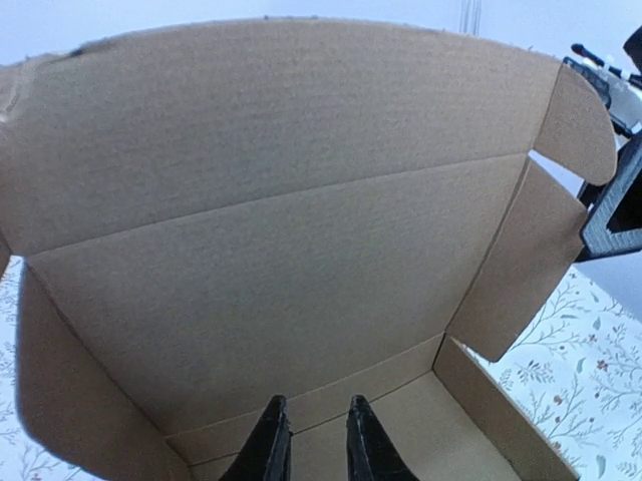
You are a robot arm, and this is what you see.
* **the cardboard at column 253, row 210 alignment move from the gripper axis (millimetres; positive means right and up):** -23, 45
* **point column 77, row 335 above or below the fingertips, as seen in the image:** above
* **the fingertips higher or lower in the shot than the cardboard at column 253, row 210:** lower
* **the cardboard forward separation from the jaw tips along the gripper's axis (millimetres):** 47
